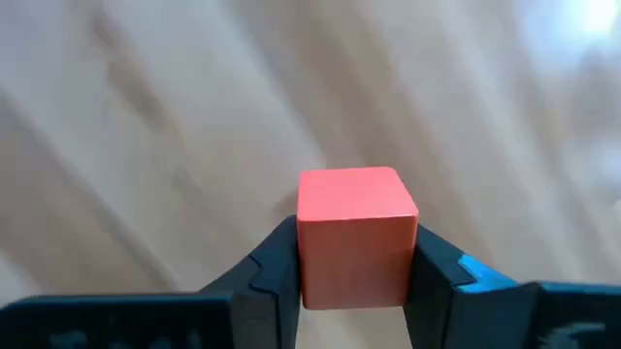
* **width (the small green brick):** small green brick not found
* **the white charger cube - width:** not in frame
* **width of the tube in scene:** not in this picture
